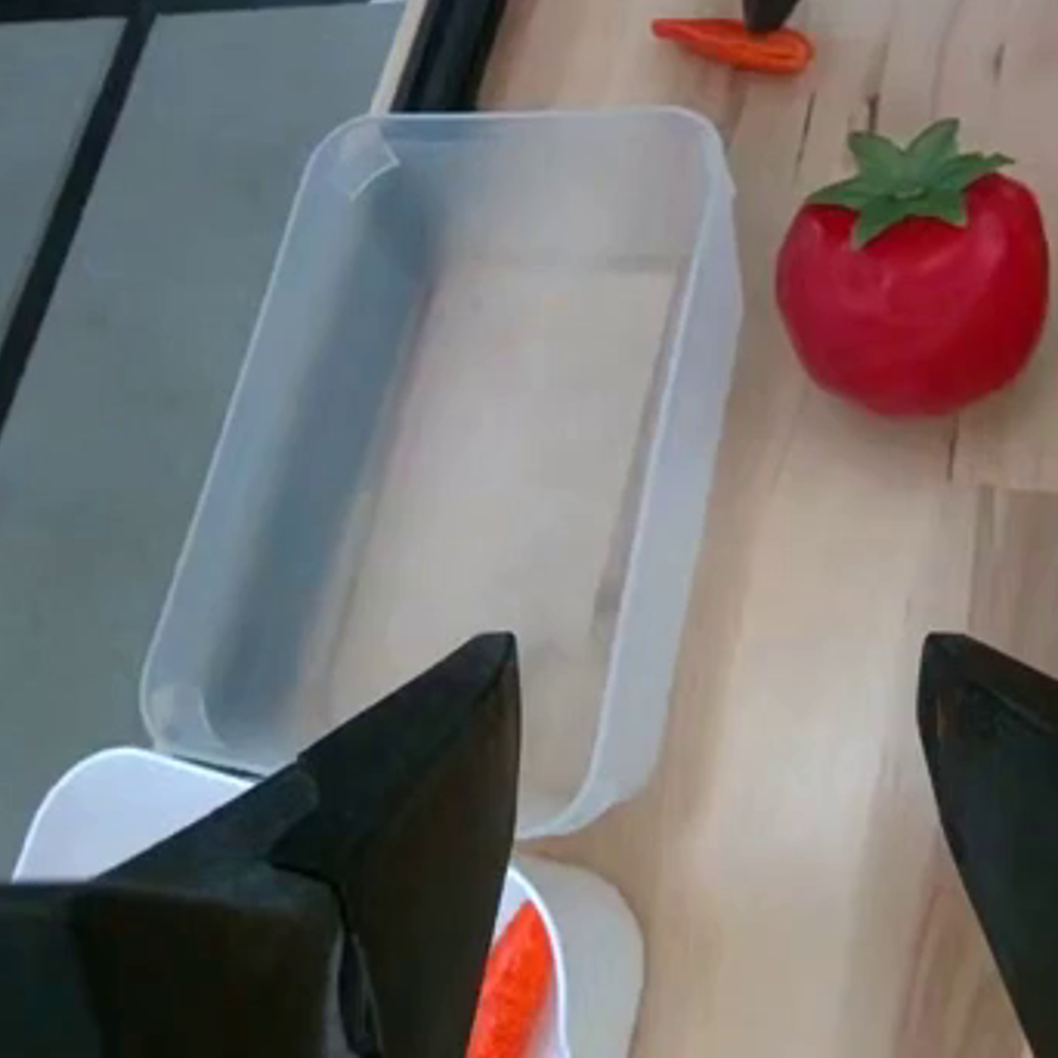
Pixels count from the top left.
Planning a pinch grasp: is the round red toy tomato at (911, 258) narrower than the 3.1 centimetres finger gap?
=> no
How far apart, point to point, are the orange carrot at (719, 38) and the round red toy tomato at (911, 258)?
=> 14.9 centimetres or so.
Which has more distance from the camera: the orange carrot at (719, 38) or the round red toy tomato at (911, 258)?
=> My answer is the orange carrot.
